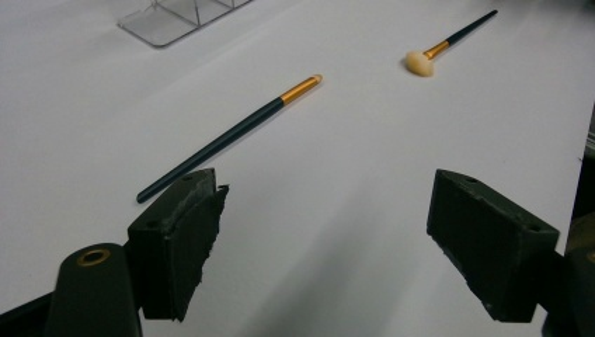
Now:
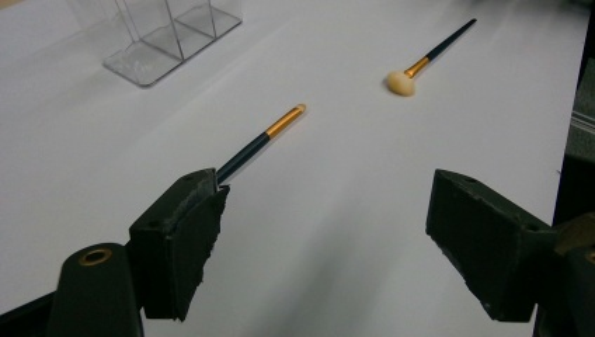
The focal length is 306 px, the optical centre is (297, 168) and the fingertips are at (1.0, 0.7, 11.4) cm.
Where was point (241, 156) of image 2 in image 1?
[252, 120]
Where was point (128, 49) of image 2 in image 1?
[145, 12]
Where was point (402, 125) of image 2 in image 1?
[419, 103]
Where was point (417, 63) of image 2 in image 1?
[437, 46]
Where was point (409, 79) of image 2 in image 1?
[427, 60]
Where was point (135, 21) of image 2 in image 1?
out of view
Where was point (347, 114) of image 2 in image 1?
[364, 88]
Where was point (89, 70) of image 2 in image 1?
[102, 28]
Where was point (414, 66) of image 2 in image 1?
[434, 48]
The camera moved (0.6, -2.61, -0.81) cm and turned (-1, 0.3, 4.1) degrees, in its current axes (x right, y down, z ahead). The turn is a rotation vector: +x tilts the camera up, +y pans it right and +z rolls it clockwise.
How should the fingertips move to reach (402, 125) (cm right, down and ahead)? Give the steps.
Match in image 1: (419, 103)
Lens distortion: small
Corrected for the turn = (419, 103) rotated by (1, -0.3, -4.1) degrees = (412, 89)
Shift in y = 89 - 125 = -36 px
Pixels from centre = 89 - 168 = -79 px
Depth = (focal length * move down - pixels from centre * move ahead) / shift = (306 * (-2.61) - (-79) * (-0.81)) / (-36) = (-798.66 - 63.99) / (-36) = -862.65 / (-36) = 24.0 cm
Right of the camera = (x - centre x) * depth / focal length = (402 - 297) * 24.0 / 306 = 8.2 cm
Down from the camera = (y - centre y) * depth / focal length = (125 - 168) * 24.0 / 306 = -3.4 cm
Offset = (right, down, depth) - fingertips = (8.2, -3.4, 24.0) - (1.0, 0.7, 11.4) = (7.2, -4.1, 12.6) cm
Is that point where the fingertips would close? no
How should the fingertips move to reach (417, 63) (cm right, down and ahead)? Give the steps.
Match in image 1: (437, 46)
Lens distortion: small
Corrected for the turn = (437, 46) rotated by (1, -0.3, -4.1) degrees = (427, 30)
Shift in y = 30 - 63 = -33 px
Pixels from centre = 30 - 168 = -138 px
Depth = (focal length * move down - pixels from centre * move ahead) / shift = (306 * (-2.61) - (-138) * (-0.81)) / (-33) = (-798.66 - 111.78) / (-33) = -910.44 / (-33) = 27.6 cm
Right of the camera = (x - centre x) * depth / focal length = (417 - 297) * 27.6 / 306 = 10.8 cm
Down from the camera = (y - centre y) * depth / focal length = (63 - 168) * 27.6 / 306 = -9.5 cm
Offset = (right, down, depth) - fingertips = (10.8, -9.5, 27.6) - (1.0, 0.7, 11.4) = (9.8, -10.2, 16.2) cm
Is that point where the fingertips would close? no
